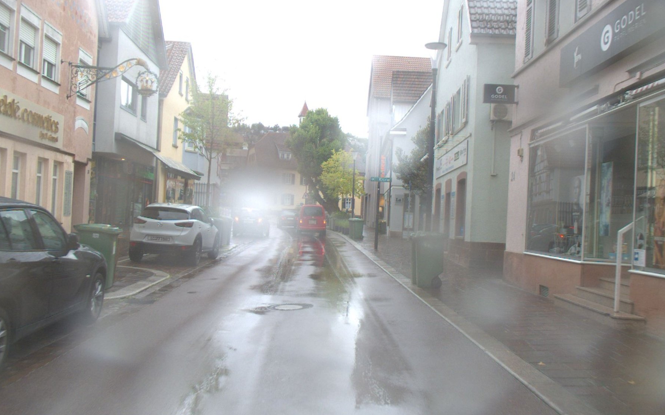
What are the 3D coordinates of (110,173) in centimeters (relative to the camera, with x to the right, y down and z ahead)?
(-952, -138, 2568)

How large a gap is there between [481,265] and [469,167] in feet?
9.54

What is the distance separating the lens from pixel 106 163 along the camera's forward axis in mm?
24640

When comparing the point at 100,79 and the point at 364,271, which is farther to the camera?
the point at 100,79

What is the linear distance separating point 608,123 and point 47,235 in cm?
831

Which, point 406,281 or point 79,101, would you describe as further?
point 79,101

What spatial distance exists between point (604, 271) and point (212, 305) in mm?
6230

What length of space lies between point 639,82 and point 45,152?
15805mm

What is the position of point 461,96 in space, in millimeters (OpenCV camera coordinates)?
(4415, -3632, 20547)

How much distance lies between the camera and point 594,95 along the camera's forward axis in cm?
966

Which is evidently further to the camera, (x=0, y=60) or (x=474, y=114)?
(x=474, y=114)

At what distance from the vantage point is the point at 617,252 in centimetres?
969

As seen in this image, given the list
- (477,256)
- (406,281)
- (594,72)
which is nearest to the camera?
(594,72)

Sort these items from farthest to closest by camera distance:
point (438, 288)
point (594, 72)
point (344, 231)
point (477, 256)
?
point (344, 231) → point (477, 256) → point (438, 288) → point (594, 72)

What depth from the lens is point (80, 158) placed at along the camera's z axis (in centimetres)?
2053

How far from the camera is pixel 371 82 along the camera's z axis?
61.4 meters

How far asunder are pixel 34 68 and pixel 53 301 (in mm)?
12985

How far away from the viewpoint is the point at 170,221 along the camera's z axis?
15178 millimetres

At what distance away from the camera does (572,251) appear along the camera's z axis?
1102 centimetres

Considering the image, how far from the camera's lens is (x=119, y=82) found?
2274 cm

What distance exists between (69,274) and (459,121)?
1636 cm

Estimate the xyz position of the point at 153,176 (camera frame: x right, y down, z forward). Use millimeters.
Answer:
(-8713, -1443, 29173)

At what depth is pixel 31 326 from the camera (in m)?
5.60
